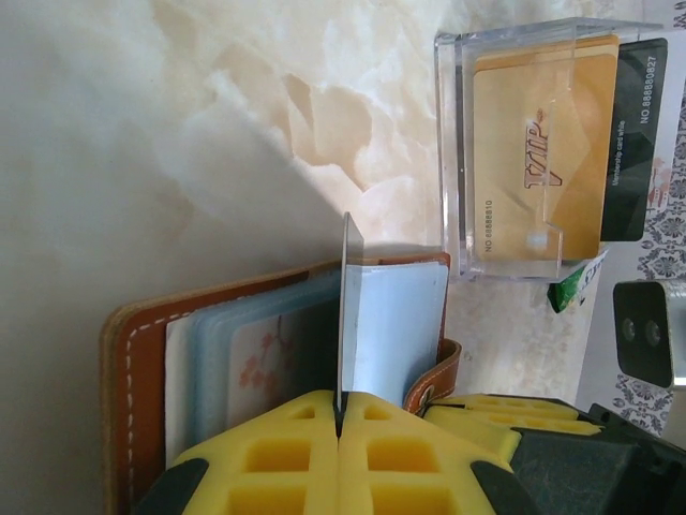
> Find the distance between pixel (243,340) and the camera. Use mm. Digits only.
89
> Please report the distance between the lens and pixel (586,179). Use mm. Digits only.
183
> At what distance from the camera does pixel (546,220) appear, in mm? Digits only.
191
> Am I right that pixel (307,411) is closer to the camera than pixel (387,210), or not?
Yes.
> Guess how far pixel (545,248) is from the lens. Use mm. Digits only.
194
